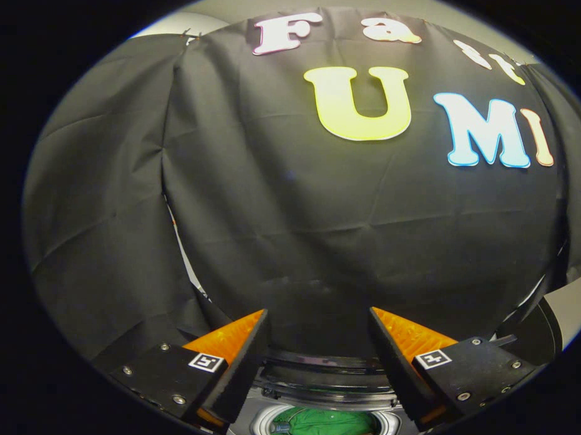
A string stretched from the spot at column 214, row 280 to the spot at column 183, row 250 would measure 155 millimeters.
The z-distance from the camera to the spot at column 345, row 110 is 511 millimeters.
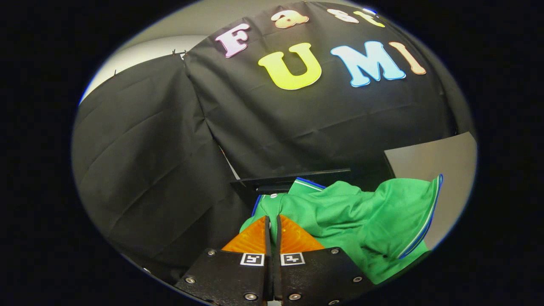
A string stretched from the spot at column 216, row 101 to the black cloth wall @ column 170, row 170 would measure 528 millimeters.
The z-distance from the camera to the black cloth wall @ column 170, row 170 is 577 millimeters.
